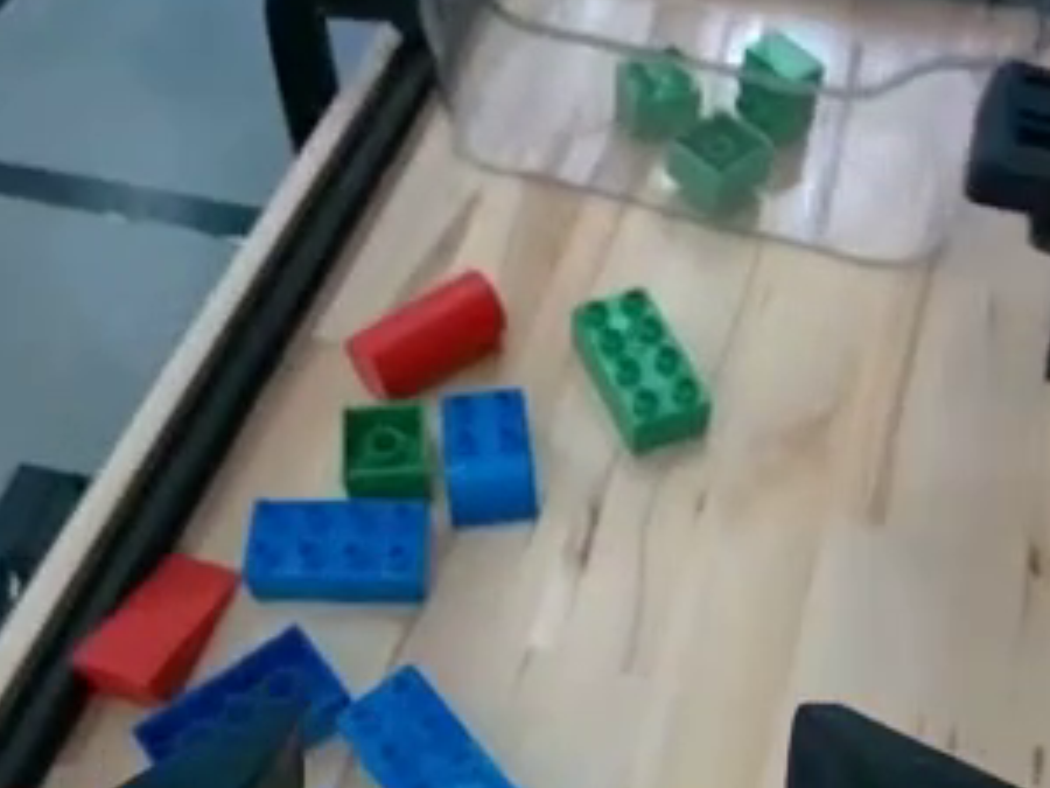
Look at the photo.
(1) How wide is the green block at (628, 348), so I know how far to open the claw, in centimetres? Reply in plain English.
Solution: Something like 3.5 cm.
